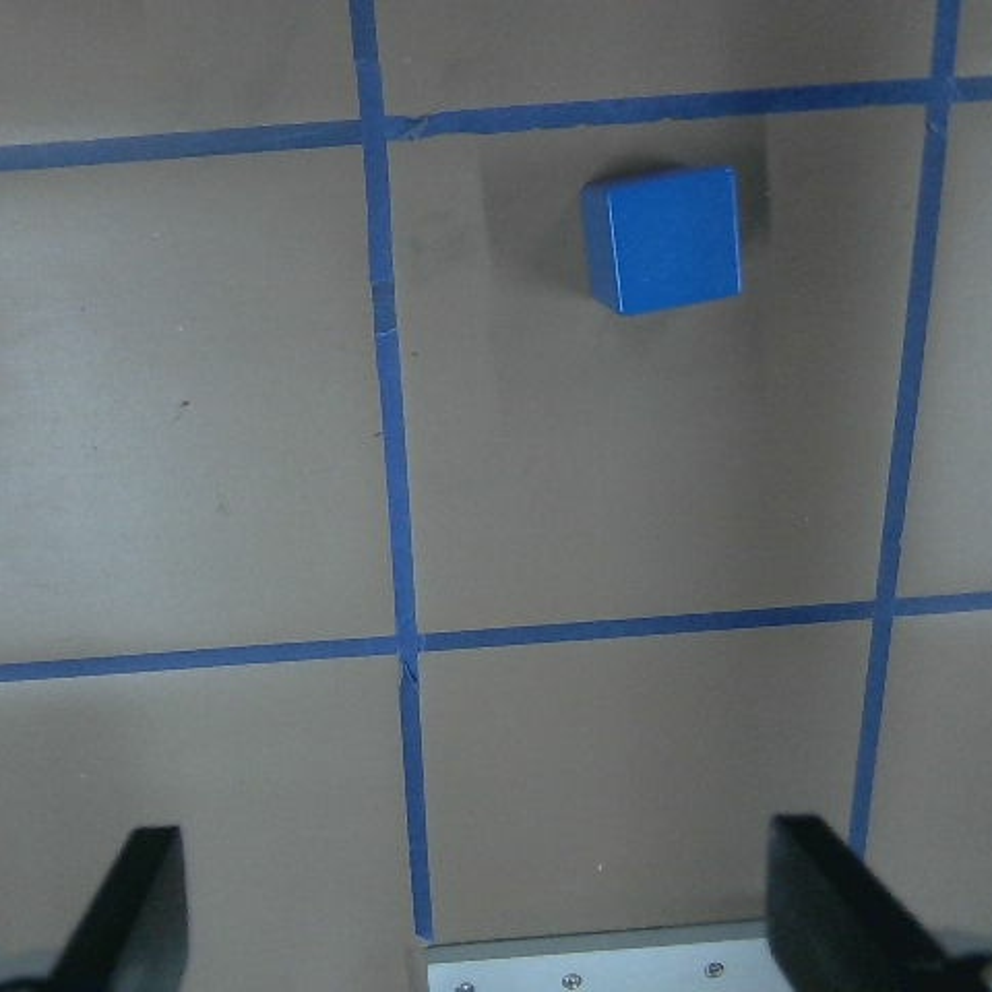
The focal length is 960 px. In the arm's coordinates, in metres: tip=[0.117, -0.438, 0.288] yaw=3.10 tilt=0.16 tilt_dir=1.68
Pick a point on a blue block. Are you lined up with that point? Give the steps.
Blue block: pixel (664, 232)
Where the gripper would land: (412, 458)
Gap right in the picture ≈ 0.096 m
Gap up in the picture ≈ 0.097 m
Picture right, in the arm's axes = (cos(yaw), sin(yaw)) = (cos(3.10), sin(3.10)) = (-0.999, 0.042)
Picture up, in the arm's axes = (-sin(yaw), cos(yaw)) = (-0.042, -0.999)
Move = gap right * picture right + gap up * picture up = 0.096 * (-0.999, 0.042) + 0.097 * (-0.042, -0.999) = (-0.100, -0.093) m
Target = tip + move = (0.117, -0.438) + (-0.100, -0.093) = (0.017, -0.531) m
Distance to move = sqrt((-0.100)^2 + (-0.093)^2) = 0.137 m
Lined up (within 0.02 m)? 0.137 >= 0.02, so no
